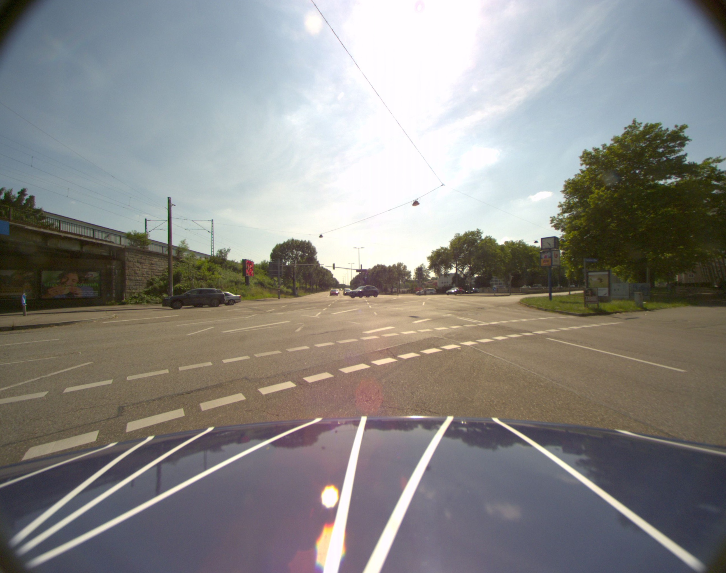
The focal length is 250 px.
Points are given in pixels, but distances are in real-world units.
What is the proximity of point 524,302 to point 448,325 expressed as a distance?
47.2ft

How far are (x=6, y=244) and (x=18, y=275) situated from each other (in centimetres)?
313

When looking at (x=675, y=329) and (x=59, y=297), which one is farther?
(x=59, y=297)

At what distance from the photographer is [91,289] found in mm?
24846

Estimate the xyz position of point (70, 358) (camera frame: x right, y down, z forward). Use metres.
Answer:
(-7.13, 1.69, 6.18)

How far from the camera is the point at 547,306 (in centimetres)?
1647

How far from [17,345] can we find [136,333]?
8.93 feet

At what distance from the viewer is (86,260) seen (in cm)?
2476

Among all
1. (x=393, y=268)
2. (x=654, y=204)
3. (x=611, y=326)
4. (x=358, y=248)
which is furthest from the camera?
(x=393, y=268)

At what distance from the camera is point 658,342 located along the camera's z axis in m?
7.33

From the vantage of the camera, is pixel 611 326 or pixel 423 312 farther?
pixel 423 312

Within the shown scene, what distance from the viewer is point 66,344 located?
25.5 ft

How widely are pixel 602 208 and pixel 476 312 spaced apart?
22456mm

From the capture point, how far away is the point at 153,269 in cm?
3109

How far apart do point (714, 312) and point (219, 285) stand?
43.5 metres

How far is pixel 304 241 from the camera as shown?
57280 mm

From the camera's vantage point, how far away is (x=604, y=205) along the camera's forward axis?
2333 centimetres

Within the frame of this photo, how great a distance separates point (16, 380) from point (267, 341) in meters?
4.65

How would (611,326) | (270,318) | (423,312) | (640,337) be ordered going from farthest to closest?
1. (423,312)
2. (270,318)
3. (611,326)
4. (640,337)

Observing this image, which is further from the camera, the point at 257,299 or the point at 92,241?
the point at 257,299

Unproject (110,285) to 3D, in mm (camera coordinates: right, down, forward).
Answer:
(-25668, -429, 25794)

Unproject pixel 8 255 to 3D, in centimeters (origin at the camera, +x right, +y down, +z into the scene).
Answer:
(-3146, -300, 2254)

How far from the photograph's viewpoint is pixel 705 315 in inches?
470
